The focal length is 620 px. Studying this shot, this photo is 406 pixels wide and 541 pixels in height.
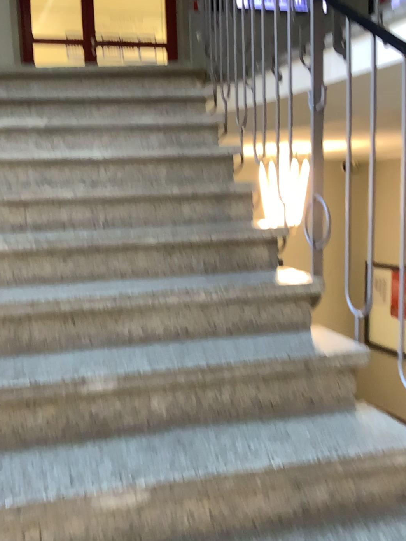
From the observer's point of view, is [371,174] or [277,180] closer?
[371,174]

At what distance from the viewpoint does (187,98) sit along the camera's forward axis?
10.9ft

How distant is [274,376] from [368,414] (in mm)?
272

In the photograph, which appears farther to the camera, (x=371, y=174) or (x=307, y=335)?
(x=307, y=335)

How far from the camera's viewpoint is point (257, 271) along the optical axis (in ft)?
7.35

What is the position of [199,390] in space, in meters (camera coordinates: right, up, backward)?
(-0.01, -0.33, -1.73)

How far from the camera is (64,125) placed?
3.02 m

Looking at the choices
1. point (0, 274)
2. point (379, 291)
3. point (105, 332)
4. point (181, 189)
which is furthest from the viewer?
point (181, 189)

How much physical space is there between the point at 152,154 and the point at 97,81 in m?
0.89

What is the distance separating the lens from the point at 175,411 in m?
1.70

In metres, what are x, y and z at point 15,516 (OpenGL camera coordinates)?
(-0.41, -0.53, -1.33)

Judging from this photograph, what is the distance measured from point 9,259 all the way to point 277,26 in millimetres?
1899

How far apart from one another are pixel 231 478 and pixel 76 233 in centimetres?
110

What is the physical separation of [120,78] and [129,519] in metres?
2.68

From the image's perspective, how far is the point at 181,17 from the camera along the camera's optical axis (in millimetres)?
3894

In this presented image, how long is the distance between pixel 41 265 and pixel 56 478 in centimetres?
96

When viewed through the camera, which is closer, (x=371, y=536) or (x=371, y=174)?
(x=371, y=536)

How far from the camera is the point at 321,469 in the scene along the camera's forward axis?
148 centimetres

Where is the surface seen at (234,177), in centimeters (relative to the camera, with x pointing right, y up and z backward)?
(13, 39, -263)

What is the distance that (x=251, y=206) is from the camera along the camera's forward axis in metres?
2.44

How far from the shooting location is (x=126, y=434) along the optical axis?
1.65 metres

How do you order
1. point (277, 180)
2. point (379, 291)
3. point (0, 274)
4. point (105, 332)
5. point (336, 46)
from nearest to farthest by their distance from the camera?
1. point (379, 291)
2. point (105, 332)
3. point (0, 274)
4. point (277, 180)
5. point (336, 46)

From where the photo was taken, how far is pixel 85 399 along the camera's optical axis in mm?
1629
